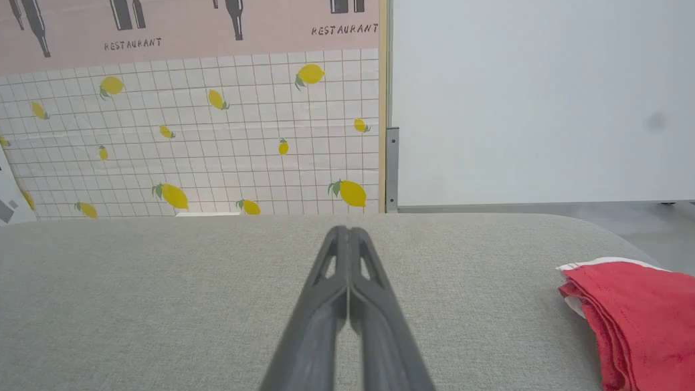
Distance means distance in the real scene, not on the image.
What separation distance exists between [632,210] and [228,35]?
1.480 metres

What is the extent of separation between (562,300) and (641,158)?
1.099m

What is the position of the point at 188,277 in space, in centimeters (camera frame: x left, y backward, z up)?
(17.9, -36.5, -9.2)

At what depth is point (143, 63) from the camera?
0.915 m

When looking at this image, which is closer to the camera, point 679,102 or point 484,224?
point 484,224

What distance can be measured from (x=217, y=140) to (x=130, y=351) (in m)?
0.810

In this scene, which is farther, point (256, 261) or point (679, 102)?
point (679, 102)

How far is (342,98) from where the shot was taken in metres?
0.929

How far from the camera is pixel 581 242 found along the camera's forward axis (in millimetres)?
435

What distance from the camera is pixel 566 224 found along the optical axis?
1.605ft

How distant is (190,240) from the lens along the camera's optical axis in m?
0.446

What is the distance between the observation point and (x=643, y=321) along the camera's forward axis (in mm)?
242

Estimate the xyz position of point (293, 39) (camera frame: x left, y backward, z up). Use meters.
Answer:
(0.143, -0.882, 0.413)

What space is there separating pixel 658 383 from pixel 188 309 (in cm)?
37.7

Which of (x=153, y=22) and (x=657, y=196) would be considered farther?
(x=657, y=196)

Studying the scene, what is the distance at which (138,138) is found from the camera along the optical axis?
100.2cm

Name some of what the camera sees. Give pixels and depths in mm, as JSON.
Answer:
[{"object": "bright red soft fabric garment", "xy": [663, 340], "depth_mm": 232}]

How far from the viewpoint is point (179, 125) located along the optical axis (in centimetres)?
98.0
